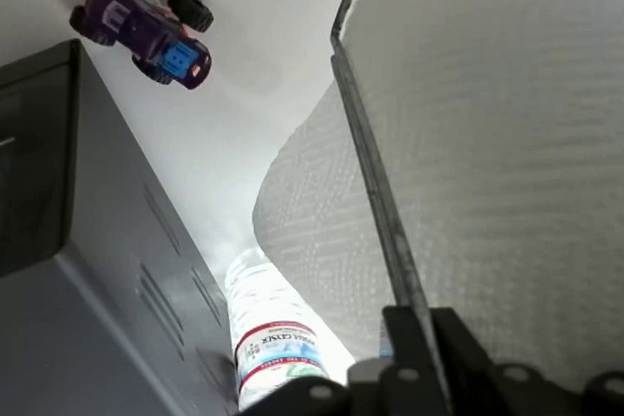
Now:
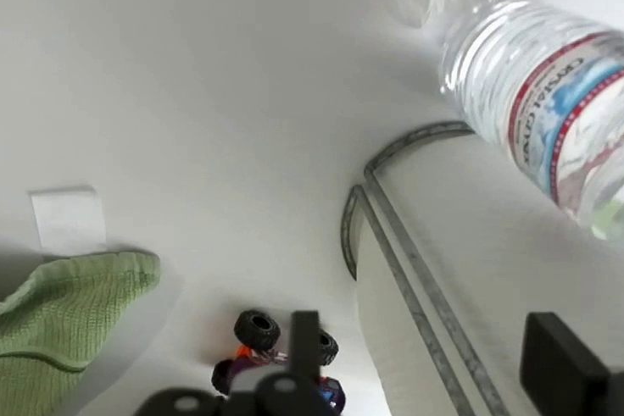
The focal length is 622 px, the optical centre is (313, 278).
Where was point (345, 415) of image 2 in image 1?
[210, 126]
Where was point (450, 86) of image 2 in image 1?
out of view
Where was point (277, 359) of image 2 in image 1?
[148, 3]
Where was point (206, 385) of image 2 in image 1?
[62, 39]
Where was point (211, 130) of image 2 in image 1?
out of view
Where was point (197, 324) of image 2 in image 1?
out of view
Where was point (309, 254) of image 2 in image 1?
out of view
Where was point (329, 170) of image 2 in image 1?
out of view
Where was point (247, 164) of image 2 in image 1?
out of view
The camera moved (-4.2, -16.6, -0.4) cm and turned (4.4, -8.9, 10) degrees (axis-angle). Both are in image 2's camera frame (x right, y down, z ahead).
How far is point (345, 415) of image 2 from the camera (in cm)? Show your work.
In image 1: (210, 126)
Lens distortion: small
Without the rotation = (210, 126) rotated by (-4.4, 8.9, -10) degrees = (288, 189)
Shift in y = 189 - 415 = -226 px
Pixels from centre = 189 - 278 = -89 px
Depth = (focal length * move down - pixels from centre * move ahead) / shift = (622 * (-16.6) - (-89) * (-0.4)) / (-226) = (-10325.2 - 35.6) / (-226) = -10360.8 / (-226) = 45.8 cm
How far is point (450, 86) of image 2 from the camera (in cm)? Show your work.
In image 1: out of view, so can't triangulate
Estimated depth ≈ 32.0 cm
